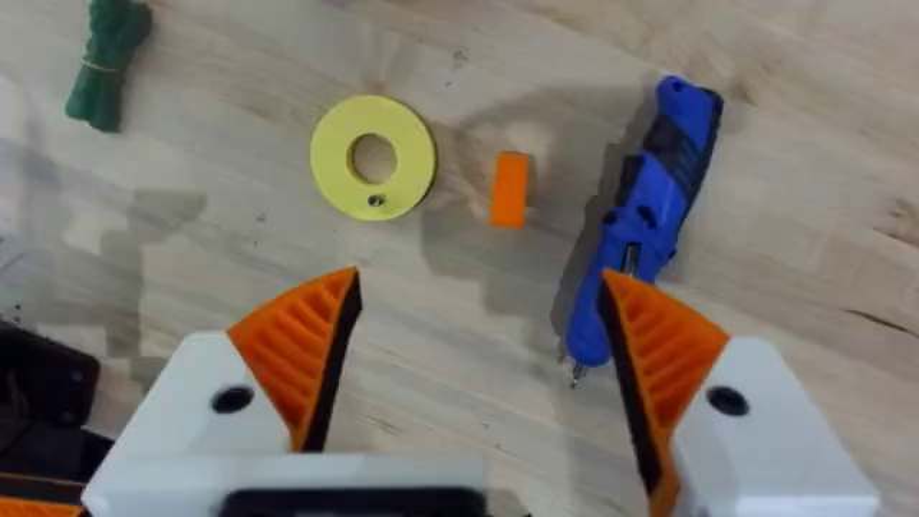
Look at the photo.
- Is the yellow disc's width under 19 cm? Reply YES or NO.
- YES
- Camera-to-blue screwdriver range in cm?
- 34.3 cm
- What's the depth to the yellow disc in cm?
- 36.8 cm
